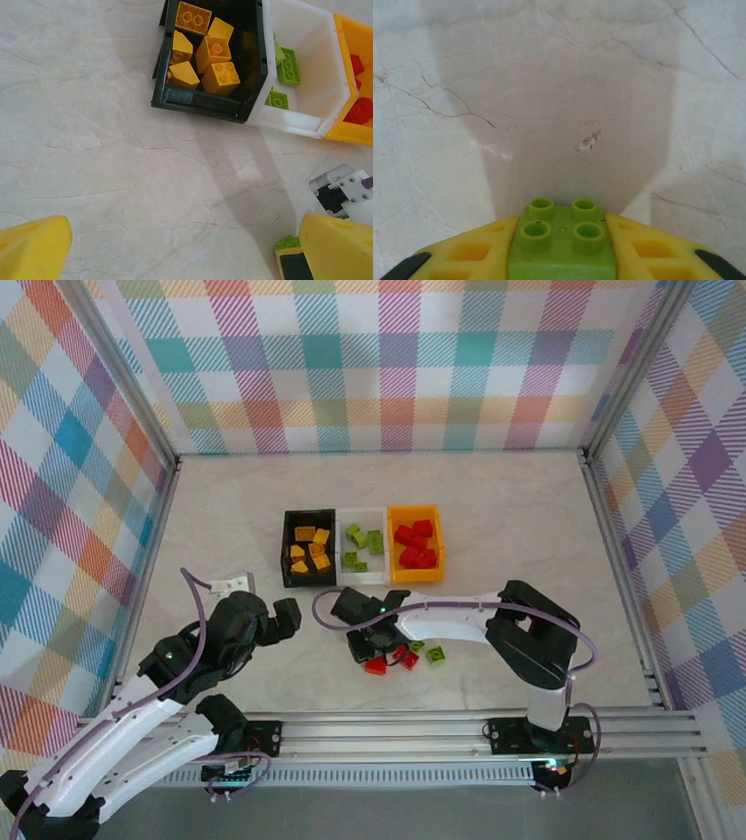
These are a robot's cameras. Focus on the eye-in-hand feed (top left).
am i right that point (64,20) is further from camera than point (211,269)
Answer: yes
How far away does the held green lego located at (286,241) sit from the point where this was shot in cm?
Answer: 27.4
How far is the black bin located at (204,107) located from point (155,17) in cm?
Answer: 16.9
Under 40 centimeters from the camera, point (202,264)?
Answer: yes
